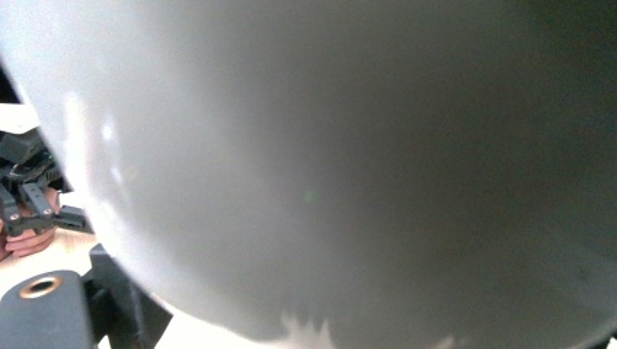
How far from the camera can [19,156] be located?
30.8 centimetres

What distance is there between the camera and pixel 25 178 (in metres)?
0.30
